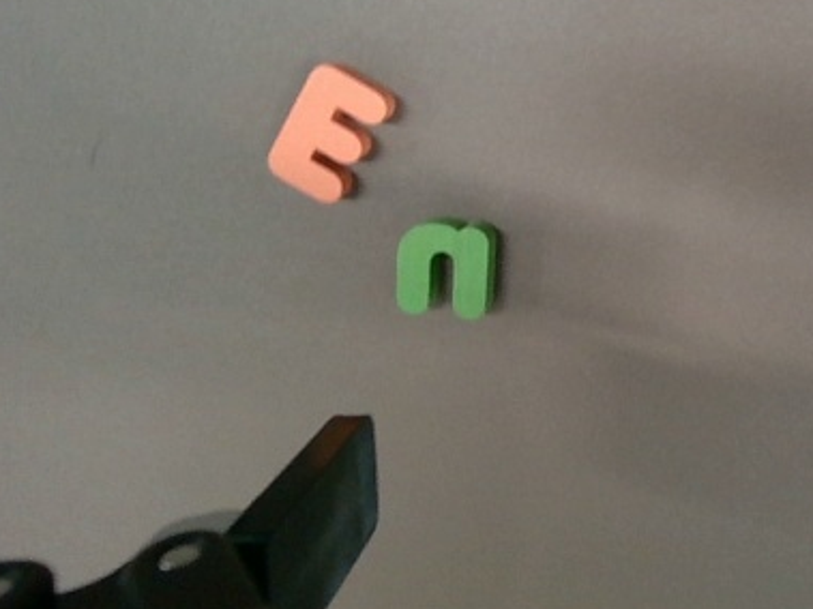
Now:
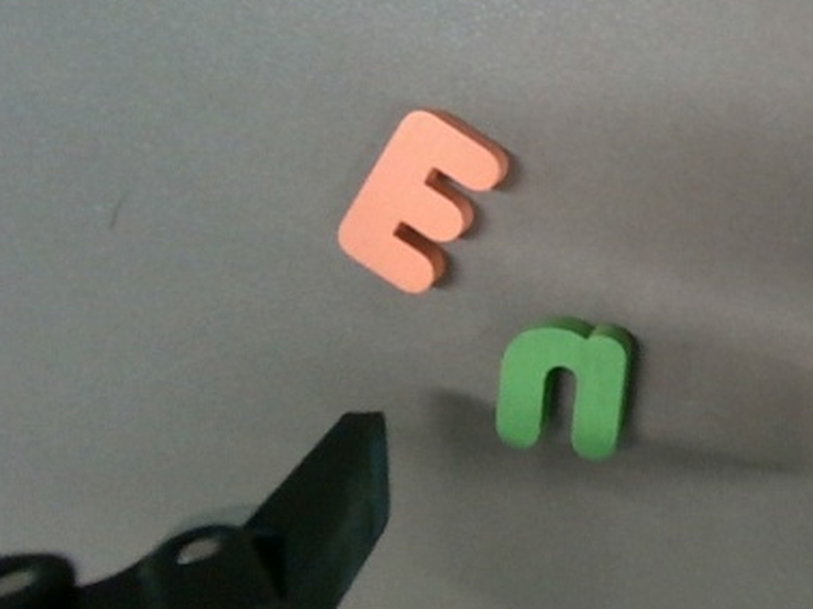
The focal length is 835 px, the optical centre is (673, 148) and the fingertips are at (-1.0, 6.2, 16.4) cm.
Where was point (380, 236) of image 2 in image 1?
[300, 161]
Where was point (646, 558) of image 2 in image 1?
[518, 391]
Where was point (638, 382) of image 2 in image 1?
[503, 262]
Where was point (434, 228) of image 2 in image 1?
[340, 153]
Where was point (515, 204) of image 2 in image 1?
[402, 134]
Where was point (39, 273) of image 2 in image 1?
[37, 203]
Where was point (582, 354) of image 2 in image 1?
[456, 243]
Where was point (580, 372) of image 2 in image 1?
[456, 255]
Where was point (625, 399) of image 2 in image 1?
[493, 274]
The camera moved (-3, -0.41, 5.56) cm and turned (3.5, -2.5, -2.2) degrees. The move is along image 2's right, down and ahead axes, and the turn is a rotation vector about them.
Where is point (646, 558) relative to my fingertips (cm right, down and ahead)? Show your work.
Match in image 1: (518, 391)
Lens distortion: small
Corrected for the turn = (518, 391) rotated by (-3.5, 2.5, 2.2) degrees = (542, 440)
Shift in y = 440 − 558 = -118 px
Pixels from centre = 440 − 148 = 292 px
Depth = (focal length × move down − pixels from centre × move ahead) / shift = (835 × (-0.41) − 292 × 5.56) / (-118) = (-342.35 − 1623.52) / (-118) = -1965.87 / (-118) = 16.7 cm
Right of the camera = (x − centre x) × depth / focal length = (646 − 673) × 16.7 / 835 = -0.5 cm
Down from the camera = (y − centre y) × depth / focal length = (558 − 148) × 16.7 / 835 = 8.2 cm
Offset = (right, down, depth) − fingertips = (-0.5, 8.2, 16.7) − (-1.0, 6.2, 16.4) = (0.5, 2.0, 0.3) cm
Between the fingers? no
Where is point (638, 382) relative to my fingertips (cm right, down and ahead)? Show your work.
Match in image 1: (503, 262)
Lens distortion: small
Corrected for the turn = (503, 262) rotated by (-3.5, 2.5, 2.2) degrees = (534, 307)
Shift in x = 534 − 638 = -104 px
Pixels from centre = 534 − 673 = -139 px
Depth = (focal length × move right − pixels from centre × move ahead) / shift = (835 × (-3) − (-139) × 5.56) / (-104) = (-2505 − (-772.84)) / (-104) = -1732.16 / (-104) = 16.7 cm
Right of the camera = (x − centre x) × depth / focal length = (638 − 673) × 16.7 / 835 = -0.7 cm
Down from the camera = (y − centre y) × depth / focal length = (382 − 148) × 16.7 / 835 = 4.7 cm
Offset = (right, down, depth) − fingertips = (-0.7, 4.7, 16.7) − (-1.0, 6.2, 16.4) = (0.3, -1.5, 0.3) cm
Between the fingers? maybe
